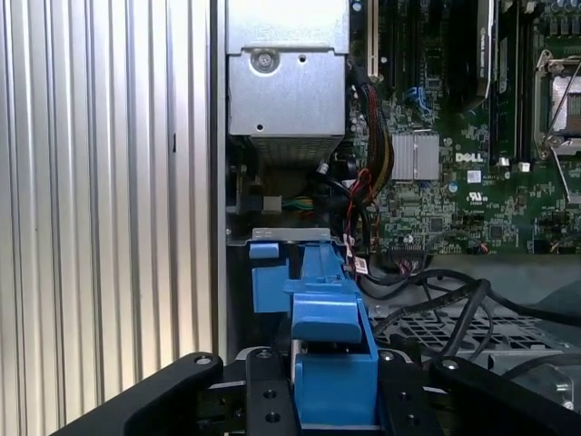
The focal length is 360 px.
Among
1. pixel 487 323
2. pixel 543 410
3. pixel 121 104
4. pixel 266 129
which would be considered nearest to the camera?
pixel 543 410

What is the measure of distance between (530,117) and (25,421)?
0.565 metres

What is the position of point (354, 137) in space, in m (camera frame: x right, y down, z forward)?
(0.060, -0.079, 0.335)

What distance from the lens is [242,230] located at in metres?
0.223

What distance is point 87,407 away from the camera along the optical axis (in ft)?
1.145

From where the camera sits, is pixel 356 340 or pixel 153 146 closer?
pixel 356 340

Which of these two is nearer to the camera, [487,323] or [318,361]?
[318,361]

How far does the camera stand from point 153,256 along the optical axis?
1.152 feet

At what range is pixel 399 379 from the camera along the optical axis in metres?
0.103

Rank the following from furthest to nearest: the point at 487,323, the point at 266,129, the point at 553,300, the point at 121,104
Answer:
the point at 121,104 → the point at 487,323 → the point at 553,300 → the point at 266,129

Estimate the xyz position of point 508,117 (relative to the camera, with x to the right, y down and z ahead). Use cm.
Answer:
(19.4, -9.3, 31.6)

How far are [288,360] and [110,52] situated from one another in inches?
13.99

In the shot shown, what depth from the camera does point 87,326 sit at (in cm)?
34.7

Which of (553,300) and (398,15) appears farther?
(398,15)

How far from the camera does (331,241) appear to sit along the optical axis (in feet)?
0.697

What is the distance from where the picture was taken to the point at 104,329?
0.348 m

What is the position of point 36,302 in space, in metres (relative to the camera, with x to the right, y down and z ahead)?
(-0.246, 0.078, 0.345)

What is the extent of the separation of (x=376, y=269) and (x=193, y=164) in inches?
8.06

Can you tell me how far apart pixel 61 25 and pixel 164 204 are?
198 millimetres

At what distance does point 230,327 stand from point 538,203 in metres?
0.318

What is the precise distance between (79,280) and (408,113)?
35.4 centimetres

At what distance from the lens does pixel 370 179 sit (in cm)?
28.1

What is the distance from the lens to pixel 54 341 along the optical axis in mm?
346
